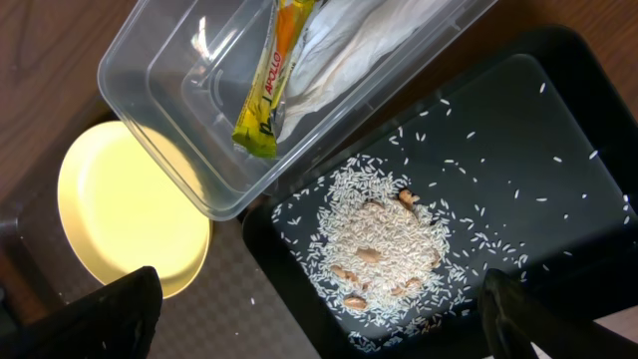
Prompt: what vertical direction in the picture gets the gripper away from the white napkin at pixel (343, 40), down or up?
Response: down

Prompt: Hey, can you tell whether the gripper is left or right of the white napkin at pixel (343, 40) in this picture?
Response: left

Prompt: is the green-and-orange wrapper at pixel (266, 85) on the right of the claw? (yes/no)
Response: no

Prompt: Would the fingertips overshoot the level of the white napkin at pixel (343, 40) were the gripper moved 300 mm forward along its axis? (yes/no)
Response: yes

